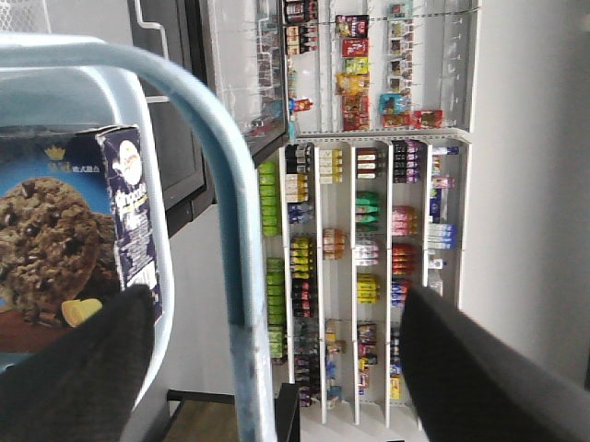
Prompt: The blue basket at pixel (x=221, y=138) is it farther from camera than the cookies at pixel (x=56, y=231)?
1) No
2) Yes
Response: 1)

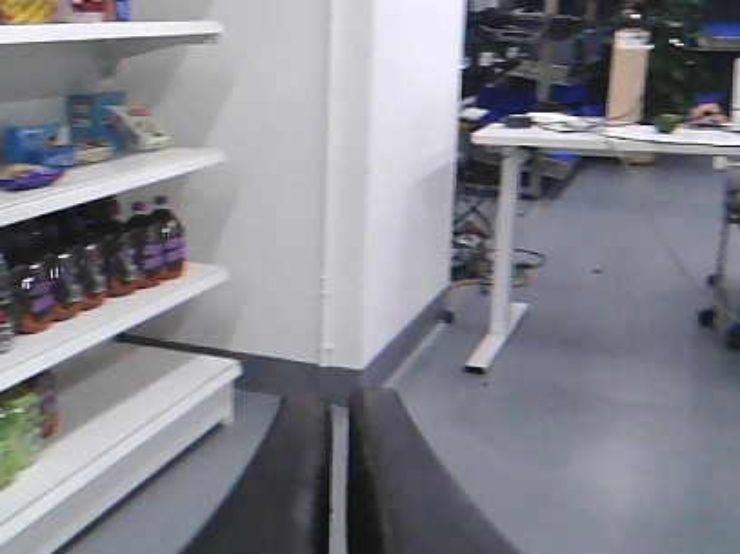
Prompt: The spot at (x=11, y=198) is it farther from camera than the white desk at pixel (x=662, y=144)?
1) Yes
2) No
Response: 2)

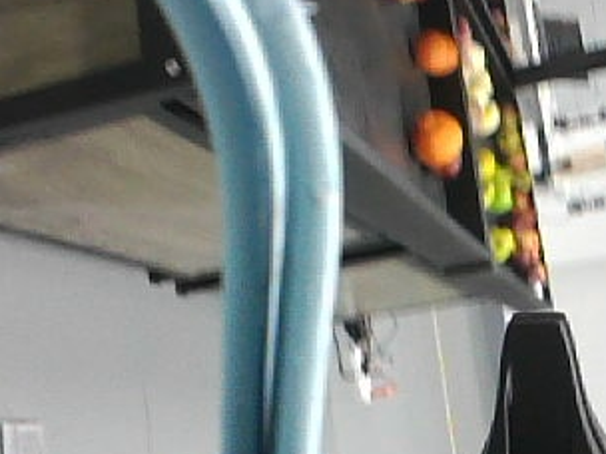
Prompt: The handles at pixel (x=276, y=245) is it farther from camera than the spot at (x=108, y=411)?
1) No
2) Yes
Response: 1)

